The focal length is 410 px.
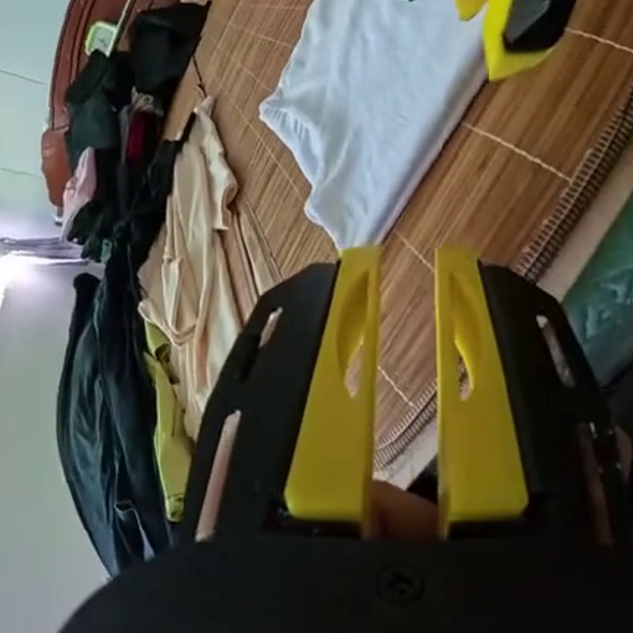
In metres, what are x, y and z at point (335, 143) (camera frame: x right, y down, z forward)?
(0.020, -0.226, 0.515)

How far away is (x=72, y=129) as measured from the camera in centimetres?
230.1

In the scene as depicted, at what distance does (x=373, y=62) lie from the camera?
462 millimetres

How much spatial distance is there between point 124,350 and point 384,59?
0.922 metres

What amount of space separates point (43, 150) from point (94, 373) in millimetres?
2915

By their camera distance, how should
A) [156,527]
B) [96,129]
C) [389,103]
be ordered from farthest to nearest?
1. [96,129]
2. [156,527]
3. [389,103]

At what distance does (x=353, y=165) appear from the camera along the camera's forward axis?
1.520 feet

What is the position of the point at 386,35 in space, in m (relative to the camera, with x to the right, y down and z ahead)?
(0.076, -0.355, 0.444)

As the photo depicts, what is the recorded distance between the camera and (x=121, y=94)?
2.232m

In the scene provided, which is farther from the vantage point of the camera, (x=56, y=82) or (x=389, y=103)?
(x=56, y=82)

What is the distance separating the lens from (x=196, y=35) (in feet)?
6.679

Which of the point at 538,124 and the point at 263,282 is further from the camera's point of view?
the point at 263,282

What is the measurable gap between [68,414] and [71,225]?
48.41 inches

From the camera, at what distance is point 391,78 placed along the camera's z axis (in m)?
0.424

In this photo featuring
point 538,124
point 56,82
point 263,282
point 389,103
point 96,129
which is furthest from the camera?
point 56,82

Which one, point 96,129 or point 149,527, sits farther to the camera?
point 96,129

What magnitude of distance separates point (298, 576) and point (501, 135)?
0.303m

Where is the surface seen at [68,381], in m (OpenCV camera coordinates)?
(-0.896, 0.246, 1.377)

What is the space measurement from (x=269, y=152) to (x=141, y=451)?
738 mm

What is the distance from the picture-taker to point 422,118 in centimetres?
33.0

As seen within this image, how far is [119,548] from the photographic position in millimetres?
1008

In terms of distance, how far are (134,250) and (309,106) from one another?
0.675 meters

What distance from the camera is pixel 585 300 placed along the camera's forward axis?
0.241 metres
